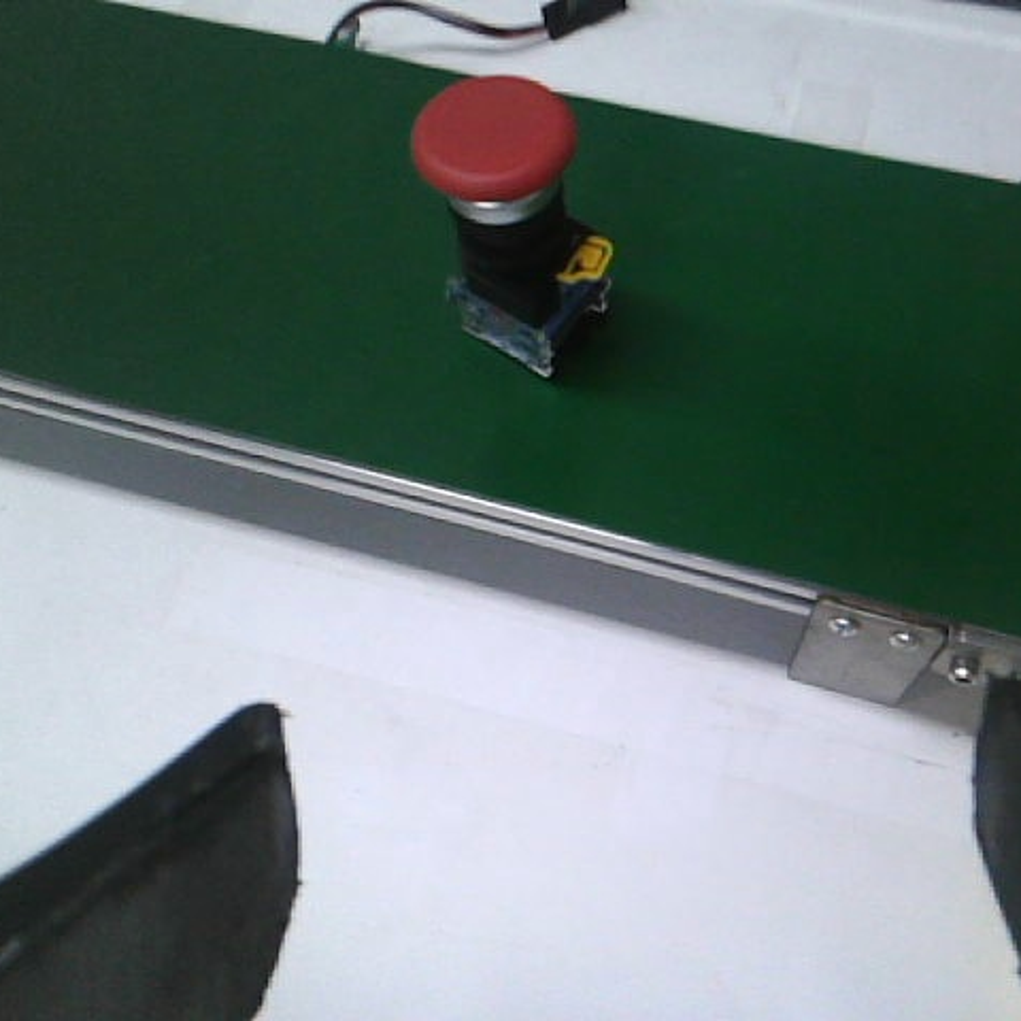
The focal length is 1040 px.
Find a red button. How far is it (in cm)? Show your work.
Location: (492, 139)
Edge pixels: (413, 139), (575, 139)
Span in the image = 575 - 413 = 162 px
True span ≈ 3.6 cm
Depth = focal length · true span / span in the image = 1040 · 3.6 / 162 = 23.1 cm
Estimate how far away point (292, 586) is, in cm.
34.5
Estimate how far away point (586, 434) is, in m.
0.288
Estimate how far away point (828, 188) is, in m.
0.327
